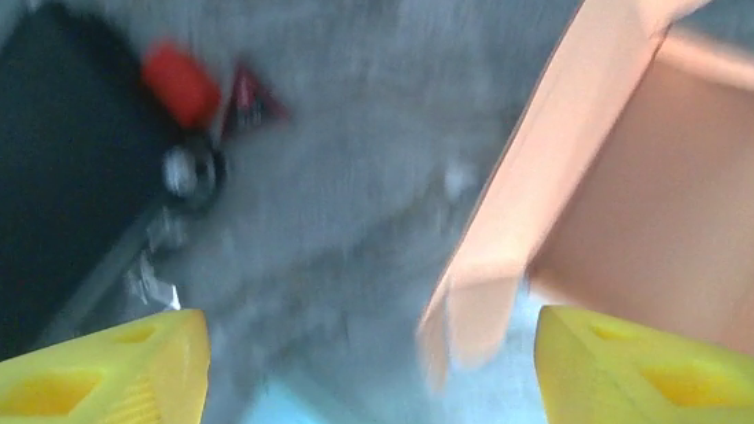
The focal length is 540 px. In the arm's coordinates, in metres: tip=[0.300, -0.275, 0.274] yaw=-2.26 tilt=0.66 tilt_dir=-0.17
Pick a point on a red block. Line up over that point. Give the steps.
Red block: at (179, 80)
Spot straight below the gripper: (494, 252)
Gap right in the image ≈ -0.232 m
Gap up in the image ≈ 0.109 m
Image right, in the arm's axes = (cos(yaw), sin(yaw)) = (cos(-2.26), sin(-2.26)) = (-0.636, -0.772)
Image up, in the arm's axes = (-sin(yaw), cos(yaw)) = (0.772, -0.636)
Move = gap right × image right + gap up × image up = -0.232 × (-0.636, -0.772) + 0.109 × (0.772, -0.636) = (0.232, 0.110) m
Target = tip + move = (0.300, -0.275) + (0.232, 0.110) = (0.532, -0.165) m
Length of the move = √(0.232² + 0.110²) = 0.257 m
Lined up before the move (within 0.02 m)? 0.257 ≥ 0.02, so no
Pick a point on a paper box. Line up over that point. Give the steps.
Paper box: at (636, 199)
Spot straight below the gripper: (494, 252)
Gap right in the image ≈ 0.067 m
Gap up in the image ≈ 0.023 m
Image right, in the arm's axes = (cos(yaw), sin(yaw)) = (cos(-2.26), sin(-2.26)) = (-0.636, -0.772)
Image up, in the arm's axes = (-sin(yaw), cos(yaw)) = (0.772, -0.636)
Move = gap right × image right + gap up × image up = 0.067 × (-0.636, -0.772) + 0.023 × (0.772, -0.636) = (-0.025, -0.066) m
Target = tip + move = (0.300, -0.275) + (-0.025, -0.066) = (0.275, -0.341) m
Length of the move = √((-0.025)² + (-0.066)²) = 0.071 m
Lined up before the move (within 0.02 m)? 0.071 ≥ 0.02, so no
